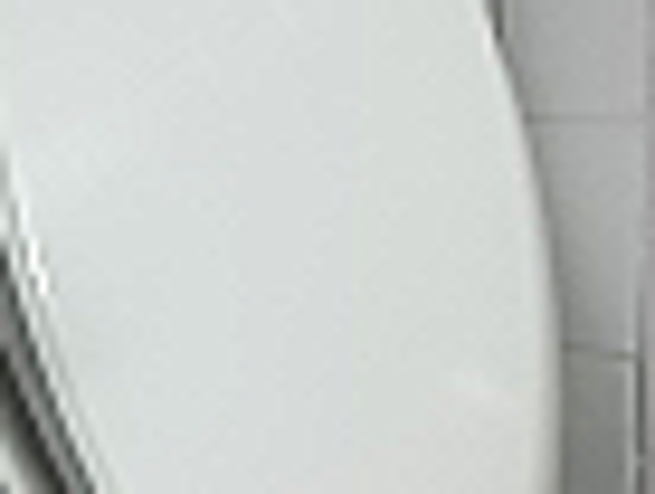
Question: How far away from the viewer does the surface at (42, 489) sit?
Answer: 0.305 meters

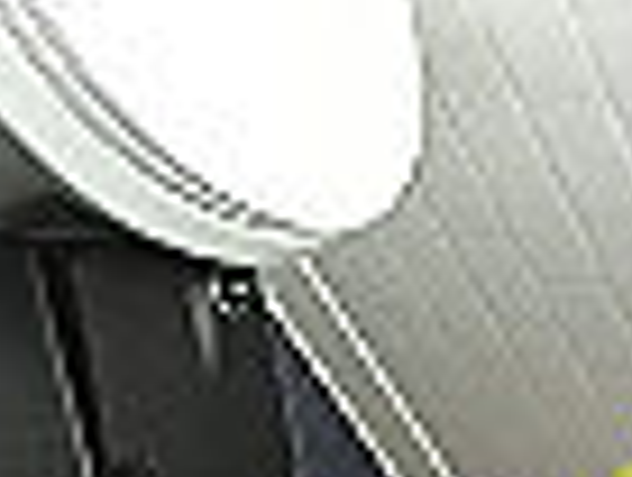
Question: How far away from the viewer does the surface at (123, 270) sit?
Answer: 0.733 meters

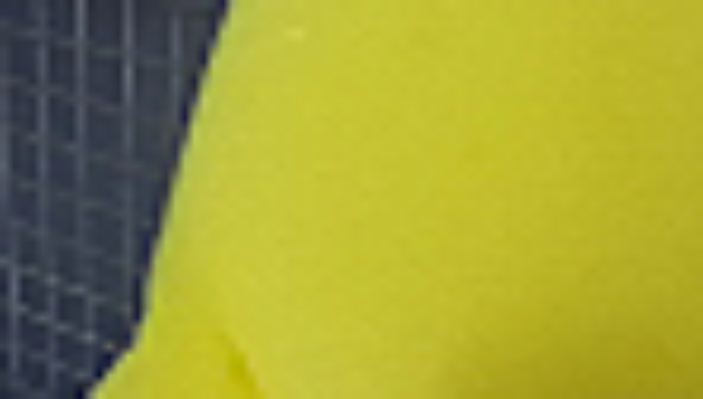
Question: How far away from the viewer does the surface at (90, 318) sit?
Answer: 0.859 meters

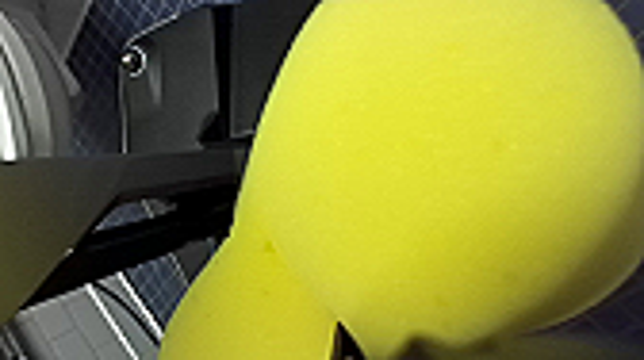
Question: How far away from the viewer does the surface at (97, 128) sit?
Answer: 1.058 meters

